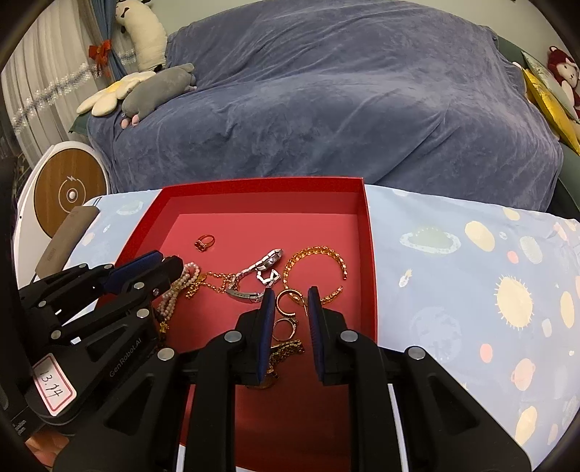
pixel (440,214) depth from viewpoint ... 0.222 m
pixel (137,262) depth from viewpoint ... 0.137 m
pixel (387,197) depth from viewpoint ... 0.249 m
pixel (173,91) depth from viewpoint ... 0.829 m
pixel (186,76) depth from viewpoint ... 0.856 m
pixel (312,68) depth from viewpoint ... 0.744 m
